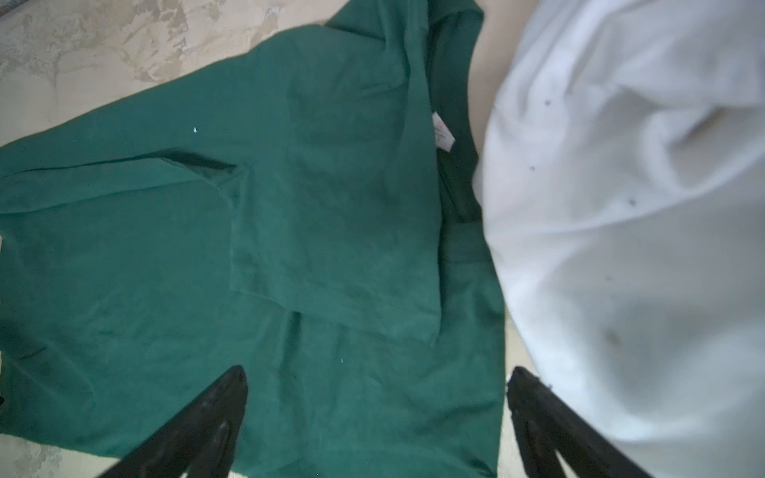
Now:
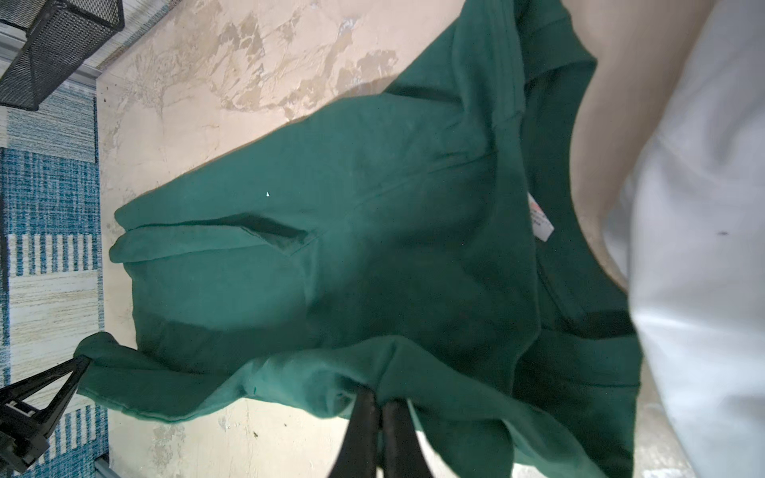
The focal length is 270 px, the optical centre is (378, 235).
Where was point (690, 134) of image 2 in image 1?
[508, 97]
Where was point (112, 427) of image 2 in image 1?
out of view
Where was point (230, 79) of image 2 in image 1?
[147, 50]
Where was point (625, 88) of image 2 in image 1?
[485, 80]
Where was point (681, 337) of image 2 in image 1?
[512, 245]
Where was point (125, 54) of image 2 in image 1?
[8, 12]
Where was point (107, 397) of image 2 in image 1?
out of view
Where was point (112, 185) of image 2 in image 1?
out of view
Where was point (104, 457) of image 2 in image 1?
out of view
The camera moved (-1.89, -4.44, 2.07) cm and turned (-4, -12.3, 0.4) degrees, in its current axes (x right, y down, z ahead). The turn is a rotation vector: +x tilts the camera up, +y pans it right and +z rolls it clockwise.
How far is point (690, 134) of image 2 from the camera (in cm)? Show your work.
In image 1: (508, 97)
Lens distortion: small, but non-square pixels can throw off triangulation
Estimated depth ≈ 10.2 cm
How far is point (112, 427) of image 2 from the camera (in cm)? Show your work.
In image 1: out of view, so can't triangulate
Estimated depth ≈ 50.3 cm
